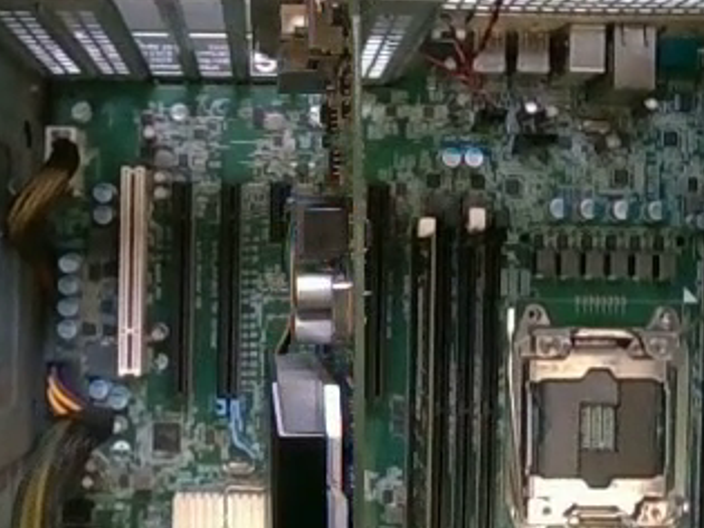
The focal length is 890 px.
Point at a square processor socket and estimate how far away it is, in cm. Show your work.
Pixel: (600, 392)
Opposite edges: (597, 523), (600, 329)
Apparent span = sqrt((600 - 597)^2 + (523 - 329)^2) = 194 px
Actual span: about 8.2 cm
Distance from the camera = focal length * actual span / apparent span = 890 * 8.2 / 194 = 37.6 cm
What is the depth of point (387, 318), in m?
0.37
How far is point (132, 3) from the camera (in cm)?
27.2
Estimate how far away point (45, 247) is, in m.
0.37
